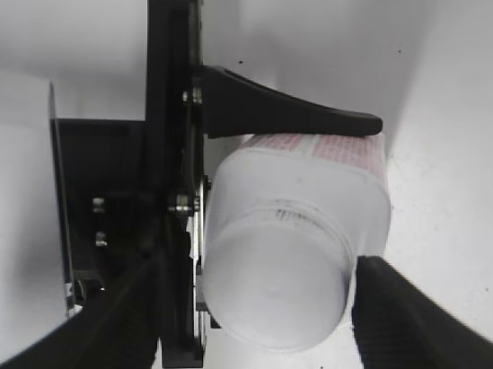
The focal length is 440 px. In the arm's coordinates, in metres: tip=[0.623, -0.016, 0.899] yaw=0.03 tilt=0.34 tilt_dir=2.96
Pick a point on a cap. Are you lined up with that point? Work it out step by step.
Cap: at (273, 287)
Spot straight below the gripper: (257, 291)
Gap right in the image ≈ 0.006 m
Gap up in the image ≈ 0.006 m
Image right, in the arm's axes = (cos(yaw), sin(yaw)) = (cos(0.03), sin(0.03)) = (1.000, 0.030)
Image up, in the arm's axes = (-sin(yaw), cos(yaw)) = (-0.030, 1.000)
Move = gap right × image right + gap up × image up = 0.006 × (1.000, 0.030) + 0.006 × (-0.030, 1.000) = (0.006, 0.006) m
Target = tip + move = (0.623, -0.016) + (0.006, 0.006) = (0.629, -0.010) m
Length of the move = √(0.006² + 0.006²) = 0.008 m
Lined up (within 0.02 m)? 0.008 < 0.02, so yes
